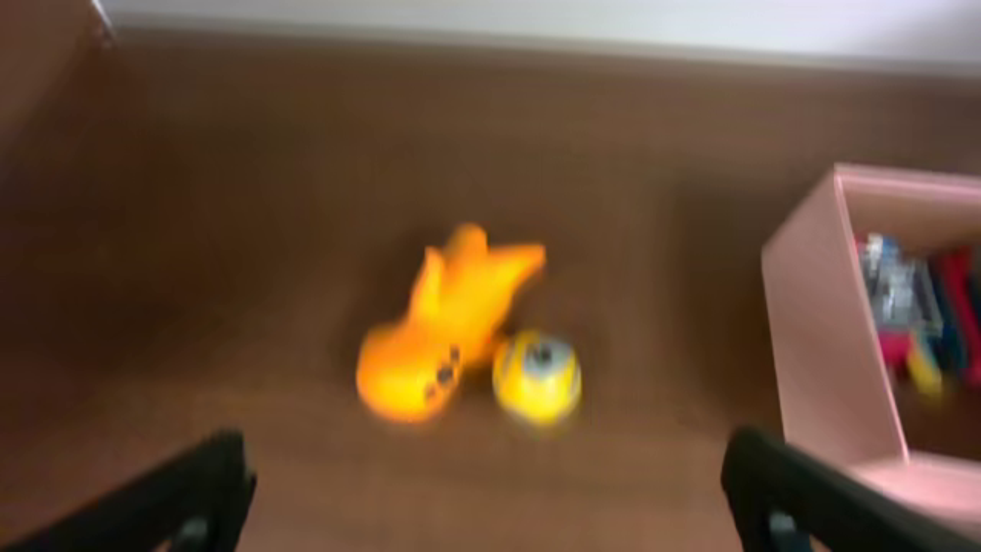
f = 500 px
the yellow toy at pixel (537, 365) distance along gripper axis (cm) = 18
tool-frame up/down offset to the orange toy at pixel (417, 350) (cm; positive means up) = -11
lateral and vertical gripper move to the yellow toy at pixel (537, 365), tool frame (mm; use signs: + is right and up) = (+29, -114)
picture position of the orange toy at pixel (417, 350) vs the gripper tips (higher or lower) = higher
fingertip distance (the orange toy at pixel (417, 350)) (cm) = 22
